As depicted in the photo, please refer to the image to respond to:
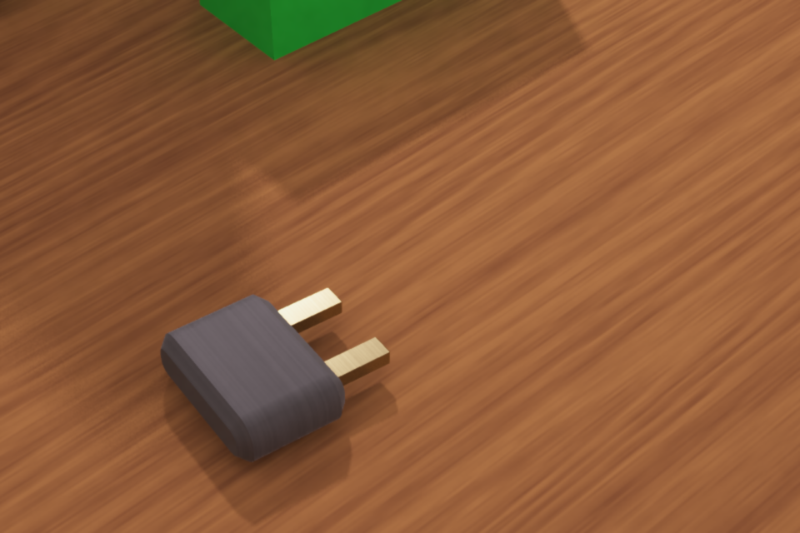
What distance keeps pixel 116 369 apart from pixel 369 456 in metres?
0.071

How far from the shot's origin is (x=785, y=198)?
0.483 m

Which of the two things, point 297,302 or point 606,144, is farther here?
point 606,144

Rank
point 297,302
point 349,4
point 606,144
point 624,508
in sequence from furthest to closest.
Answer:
point 349,4 → point 606,144 → point 297,302 → point 624,508

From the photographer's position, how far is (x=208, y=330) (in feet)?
1.399

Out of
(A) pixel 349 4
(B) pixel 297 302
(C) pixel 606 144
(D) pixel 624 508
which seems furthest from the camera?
(A) pixel 349 4

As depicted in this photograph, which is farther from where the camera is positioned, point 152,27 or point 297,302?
point 152,27

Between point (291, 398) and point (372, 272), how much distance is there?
6.3 cm

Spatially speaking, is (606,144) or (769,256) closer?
(769,256)

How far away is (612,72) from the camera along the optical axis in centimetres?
52.8

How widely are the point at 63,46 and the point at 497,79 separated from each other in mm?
136

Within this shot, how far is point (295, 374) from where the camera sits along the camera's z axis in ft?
1.361

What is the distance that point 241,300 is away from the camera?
1.429ft

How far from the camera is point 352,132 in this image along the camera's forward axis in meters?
0.507

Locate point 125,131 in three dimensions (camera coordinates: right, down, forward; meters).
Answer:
(-0.081, -0.040, 0.509)

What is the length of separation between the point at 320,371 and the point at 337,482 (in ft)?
0.089

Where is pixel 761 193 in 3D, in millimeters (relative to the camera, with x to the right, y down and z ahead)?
(102, -20, 485)

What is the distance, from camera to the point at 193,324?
1.405 ft

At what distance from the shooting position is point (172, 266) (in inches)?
18.29

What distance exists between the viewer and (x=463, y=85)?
52.4cm

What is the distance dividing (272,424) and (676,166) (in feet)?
0.509

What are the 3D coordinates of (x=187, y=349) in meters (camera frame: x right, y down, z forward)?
(-0.052, 0.020, 0.421)
